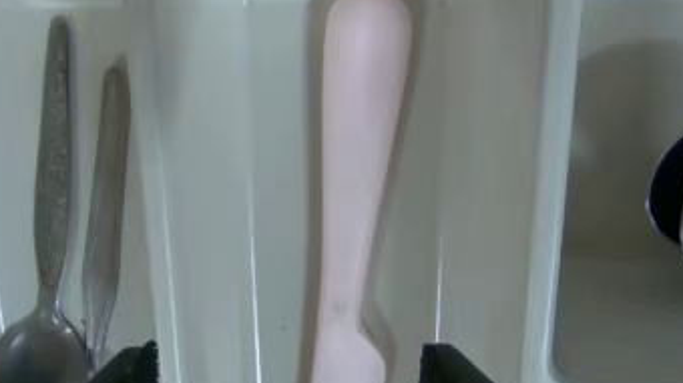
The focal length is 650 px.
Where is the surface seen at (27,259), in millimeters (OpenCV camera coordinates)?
(-97, 21, 197)

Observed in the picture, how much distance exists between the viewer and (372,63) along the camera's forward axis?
0.561 ft

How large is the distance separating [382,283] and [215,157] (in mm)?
61

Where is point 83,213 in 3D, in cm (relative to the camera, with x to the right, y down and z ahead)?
(-7.8, 0.7, 19.2)

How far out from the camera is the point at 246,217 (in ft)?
0.62

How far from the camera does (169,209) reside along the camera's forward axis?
6.28 inches

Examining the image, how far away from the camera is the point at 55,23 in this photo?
0.565 ft

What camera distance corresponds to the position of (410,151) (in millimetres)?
182

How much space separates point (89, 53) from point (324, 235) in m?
0.08

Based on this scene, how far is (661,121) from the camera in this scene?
0.18 metres

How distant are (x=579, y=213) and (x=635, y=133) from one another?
0.085 feet

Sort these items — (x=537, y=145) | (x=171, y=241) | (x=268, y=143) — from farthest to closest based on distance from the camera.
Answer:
1. (x=268, y=143)
2. (x=171, y=241)
3. (x=537, y=145)

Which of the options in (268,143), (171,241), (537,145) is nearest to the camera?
(537,145)

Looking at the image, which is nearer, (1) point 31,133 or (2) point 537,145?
(2) point 537,145

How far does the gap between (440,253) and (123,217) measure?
9.4 centimetres

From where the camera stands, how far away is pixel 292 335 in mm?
202

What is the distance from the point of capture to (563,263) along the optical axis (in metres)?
0.19

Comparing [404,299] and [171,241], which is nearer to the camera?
[171,241]

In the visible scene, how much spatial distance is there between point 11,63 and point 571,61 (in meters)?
0.15

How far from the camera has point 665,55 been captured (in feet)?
0.56

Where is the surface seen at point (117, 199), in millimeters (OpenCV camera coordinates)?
(-67, 2, 190)
